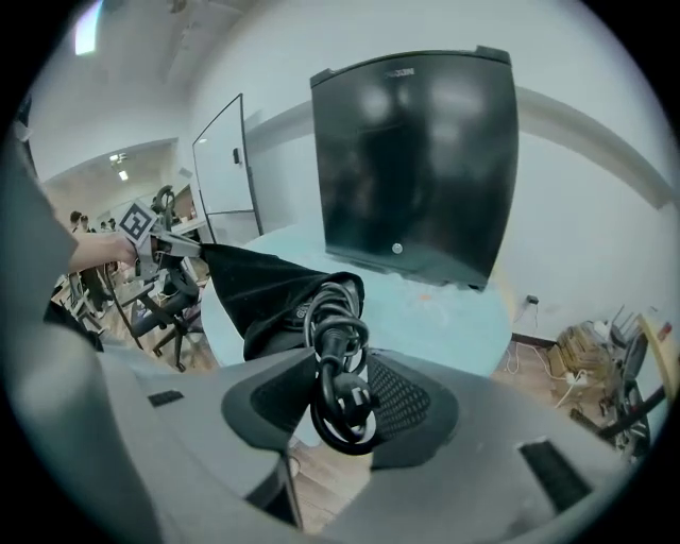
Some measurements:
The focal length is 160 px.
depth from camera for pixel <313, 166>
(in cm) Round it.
100

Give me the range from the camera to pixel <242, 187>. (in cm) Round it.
101

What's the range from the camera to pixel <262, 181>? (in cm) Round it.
130

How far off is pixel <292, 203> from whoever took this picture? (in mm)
1249

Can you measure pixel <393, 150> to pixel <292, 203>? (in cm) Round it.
117

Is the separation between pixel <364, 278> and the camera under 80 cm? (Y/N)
Y

